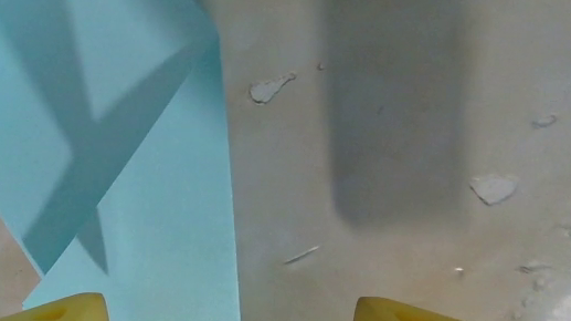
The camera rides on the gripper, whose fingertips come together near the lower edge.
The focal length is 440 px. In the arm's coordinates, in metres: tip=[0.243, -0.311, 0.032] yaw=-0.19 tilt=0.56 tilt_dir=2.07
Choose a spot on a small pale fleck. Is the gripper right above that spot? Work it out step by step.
Small pale fleck: at (493, 188)
Going straight down, the gripper lands at: (260, 288)
Error right in the picture ≈ 0.052 m
Error up in the picture ≈ 0.028 m
Picture right, in the arm's axes = (cos(yaw), sin(yaw)) = (cos(-0.19), sin(-0.19)) = (0.982, -0.189)
Picture up, in the arm's axes = (-sin(yaw), cos(yaw)) = (0.189, 0.982)
Move = error right × picture right + error up × picture up = 0.052 × (0.982, -0.189) + 0.028 × (0.189, 0.982) = (0.056, 0.018) m
New position = tip + move = (0.243, -0.311) + (0.056, 0.018) = (0.299, -0.293) m
Length of the move = √(0.056² + 0.018²) = 0.059 m
Lined up (within 0.02 m)? 0.059 ≥ 0.02, so no
